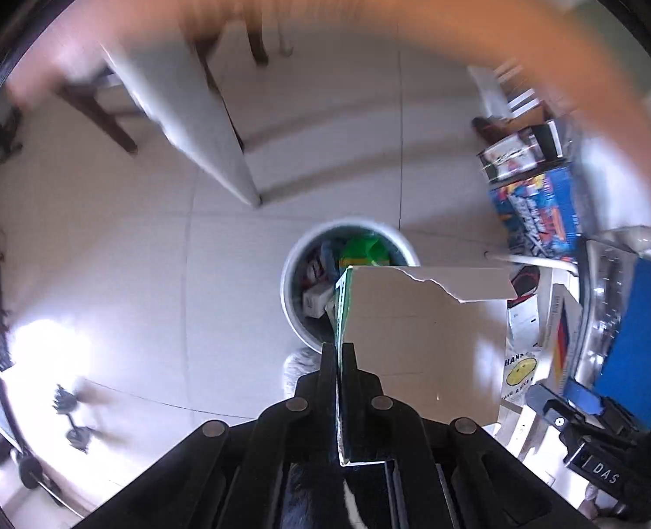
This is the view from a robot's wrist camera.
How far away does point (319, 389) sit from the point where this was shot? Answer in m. ~0.088 m
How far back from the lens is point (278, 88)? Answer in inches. ~28.4 in
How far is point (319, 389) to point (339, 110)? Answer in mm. ~839 mm
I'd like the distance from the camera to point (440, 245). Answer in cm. ~77.1 cm
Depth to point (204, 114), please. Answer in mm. ~237 mm
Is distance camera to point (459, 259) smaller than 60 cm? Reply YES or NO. NO
